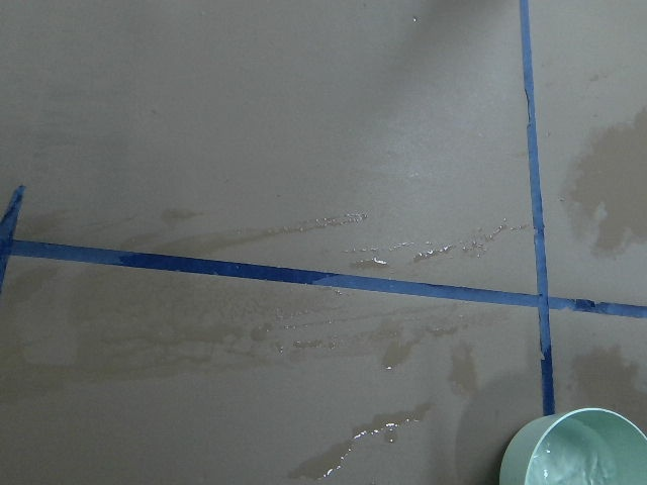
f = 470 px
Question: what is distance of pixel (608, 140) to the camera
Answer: 44.4 centimeters

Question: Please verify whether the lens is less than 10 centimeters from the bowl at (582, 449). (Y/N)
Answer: N

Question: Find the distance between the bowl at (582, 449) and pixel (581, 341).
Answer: 8.4 centimeters

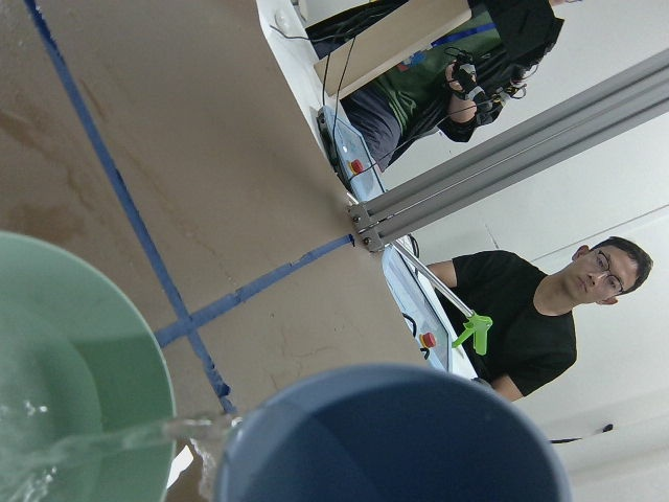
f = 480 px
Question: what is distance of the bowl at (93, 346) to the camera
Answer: 20.1 centimeters

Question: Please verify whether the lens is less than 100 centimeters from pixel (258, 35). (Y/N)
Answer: Y

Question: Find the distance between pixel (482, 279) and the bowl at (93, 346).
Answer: 152.9 centimeters

